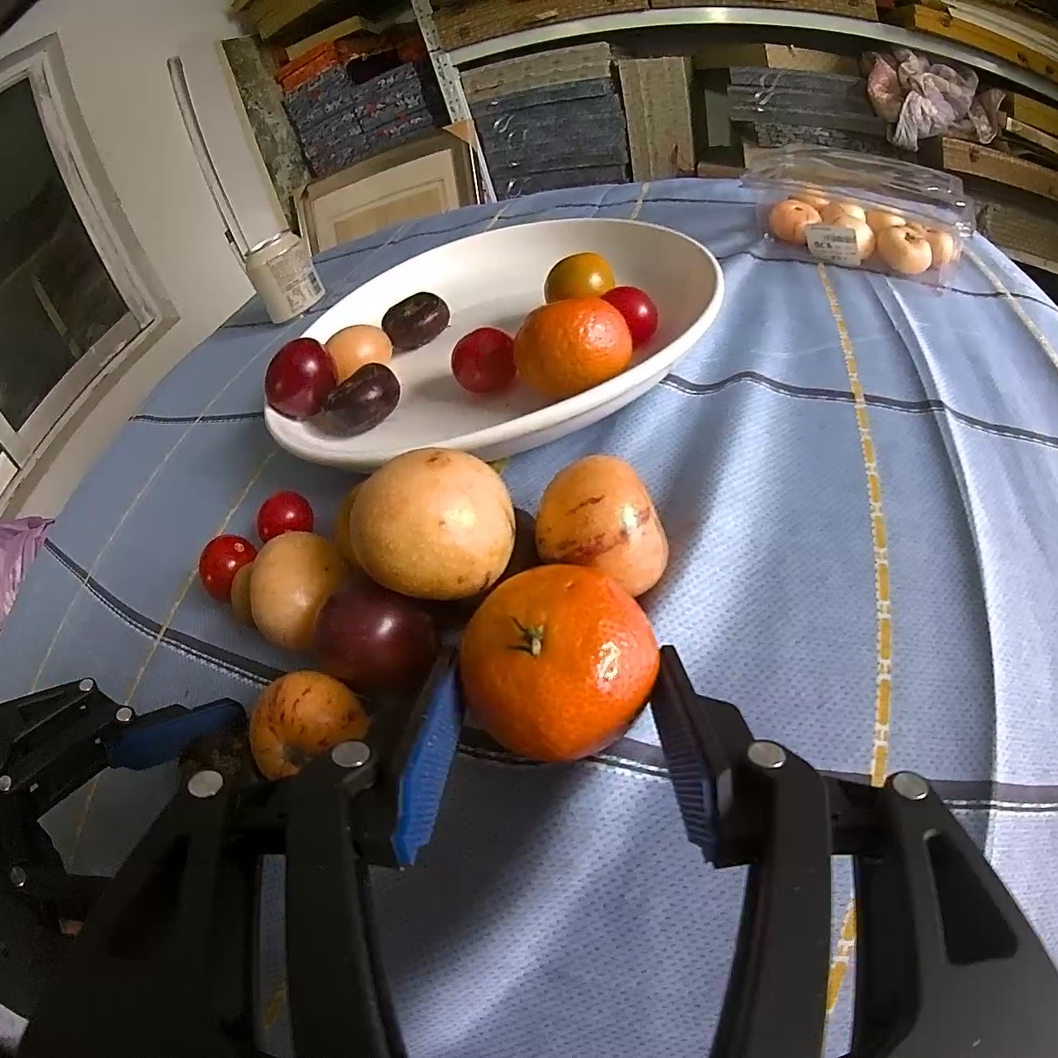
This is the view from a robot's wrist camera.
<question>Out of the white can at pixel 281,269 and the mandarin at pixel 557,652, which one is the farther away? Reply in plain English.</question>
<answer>Checking the white can at pixel 281,269 against the mandarin at pixel 557,652, the farther from the camera turns out to be the white can.</answer>
